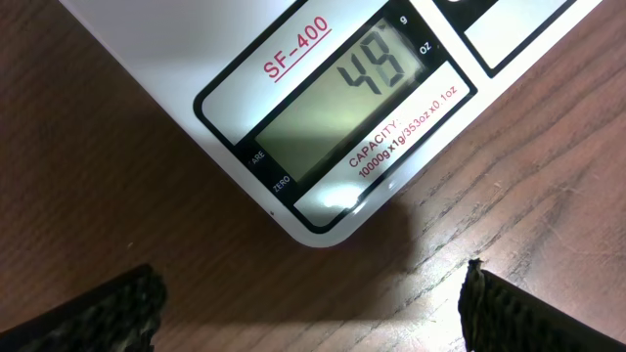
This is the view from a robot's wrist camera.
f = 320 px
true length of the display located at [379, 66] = 5.3 cm
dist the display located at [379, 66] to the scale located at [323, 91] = 1.8 cm
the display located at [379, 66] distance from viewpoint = 9.5 cm
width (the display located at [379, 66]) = 1.9 cm
